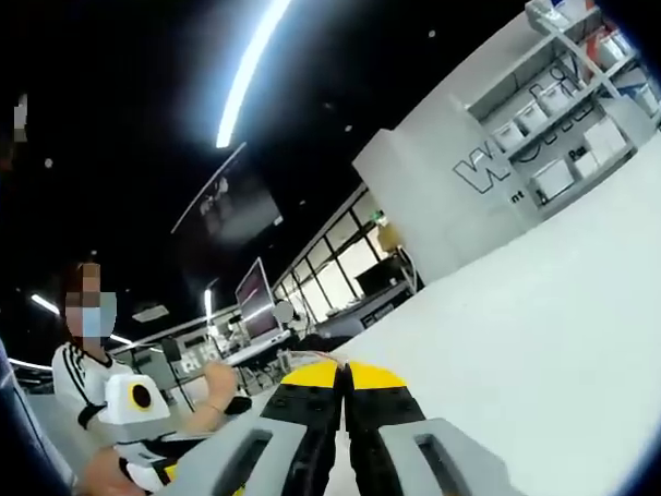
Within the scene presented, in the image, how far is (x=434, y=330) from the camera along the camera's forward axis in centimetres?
42.2

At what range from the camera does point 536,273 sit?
31.7 centimetres

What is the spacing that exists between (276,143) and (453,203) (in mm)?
2234

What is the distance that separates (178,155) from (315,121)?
1641 millimetres

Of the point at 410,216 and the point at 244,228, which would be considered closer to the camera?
the point at 244,228

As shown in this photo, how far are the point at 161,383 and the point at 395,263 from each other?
5569 mm

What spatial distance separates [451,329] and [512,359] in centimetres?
21.4

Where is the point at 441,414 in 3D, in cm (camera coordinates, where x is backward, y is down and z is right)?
(-15.7, 15.7, 10.4)

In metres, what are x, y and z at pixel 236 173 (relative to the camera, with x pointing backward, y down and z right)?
(-0.735, -0.262, -0.331)

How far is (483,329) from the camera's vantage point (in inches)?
10.95

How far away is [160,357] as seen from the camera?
388.8 centimetres

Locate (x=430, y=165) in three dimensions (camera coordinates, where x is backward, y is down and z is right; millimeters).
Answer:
(-2531, -1033, 1220)

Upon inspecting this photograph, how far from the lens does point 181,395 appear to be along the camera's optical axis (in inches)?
93.89

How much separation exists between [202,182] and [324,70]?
1951mm

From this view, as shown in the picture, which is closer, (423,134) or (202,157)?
(202,157)

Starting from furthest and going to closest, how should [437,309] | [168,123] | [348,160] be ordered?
1. [348,160]
2. [168,123]
3. [437,309]

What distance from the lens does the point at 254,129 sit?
2221mm

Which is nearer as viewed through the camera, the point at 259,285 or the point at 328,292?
the point at 259,285

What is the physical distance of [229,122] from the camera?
1.582 m

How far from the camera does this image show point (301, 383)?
0.085 m

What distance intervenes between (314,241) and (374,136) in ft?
9.752

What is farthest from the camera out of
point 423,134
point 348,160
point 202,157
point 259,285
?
point 348,160

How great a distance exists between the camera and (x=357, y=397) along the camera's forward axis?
7.2 cm
